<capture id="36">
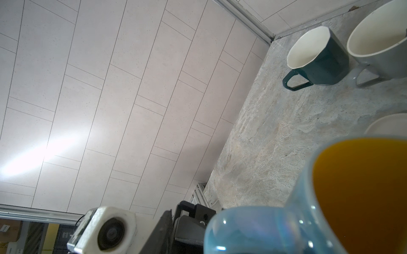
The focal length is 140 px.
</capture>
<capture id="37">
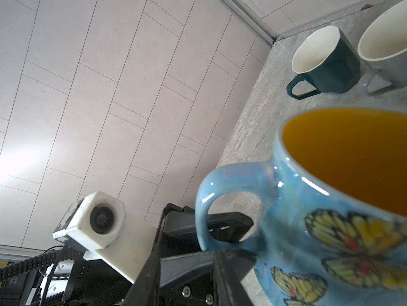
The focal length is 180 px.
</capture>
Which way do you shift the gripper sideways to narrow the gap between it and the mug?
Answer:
right
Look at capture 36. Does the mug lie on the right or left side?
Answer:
right
